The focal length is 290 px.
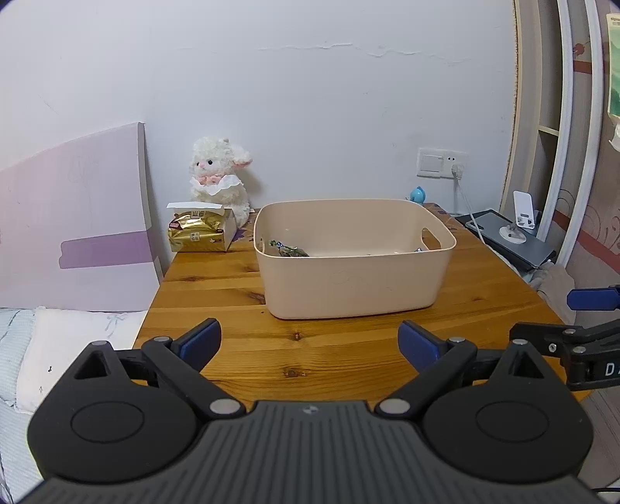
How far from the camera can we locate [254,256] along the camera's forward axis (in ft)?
1.906

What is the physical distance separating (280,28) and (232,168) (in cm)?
38.9

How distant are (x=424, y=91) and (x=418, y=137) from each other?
0.143 m

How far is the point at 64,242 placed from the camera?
644mm

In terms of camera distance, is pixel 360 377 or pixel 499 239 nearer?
pixel 360 377

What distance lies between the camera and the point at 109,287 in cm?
71.9

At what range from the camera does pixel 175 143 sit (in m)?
0.678

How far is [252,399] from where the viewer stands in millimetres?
302

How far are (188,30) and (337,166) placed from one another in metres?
0.568

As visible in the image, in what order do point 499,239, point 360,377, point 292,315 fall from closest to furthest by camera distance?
point 360,377
point 292,315
point 499,239

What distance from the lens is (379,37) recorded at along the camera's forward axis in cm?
60.3

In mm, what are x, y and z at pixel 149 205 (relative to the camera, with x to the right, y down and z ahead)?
(-473, -140, 745)

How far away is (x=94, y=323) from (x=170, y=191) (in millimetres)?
484

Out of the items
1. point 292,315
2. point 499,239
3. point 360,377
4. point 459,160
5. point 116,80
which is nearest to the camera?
point 360,377

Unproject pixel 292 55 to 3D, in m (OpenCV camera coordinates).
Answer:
(-0.049, -0.501, 0.611)

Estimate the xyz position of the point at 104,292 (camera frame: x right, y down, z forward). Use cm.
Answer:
(-63.9, 12.1, 72.3)

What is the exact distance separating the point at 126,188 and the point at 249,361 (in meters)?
0.582

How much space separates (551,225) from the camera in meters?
0.719

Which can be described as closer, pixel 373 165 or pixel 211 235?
pixel 211 235

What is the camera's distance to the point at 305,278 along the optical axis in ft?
1.186

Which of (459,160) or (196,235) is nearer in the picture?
(196,235)

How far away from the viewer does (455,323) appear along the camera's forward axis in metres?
0.403
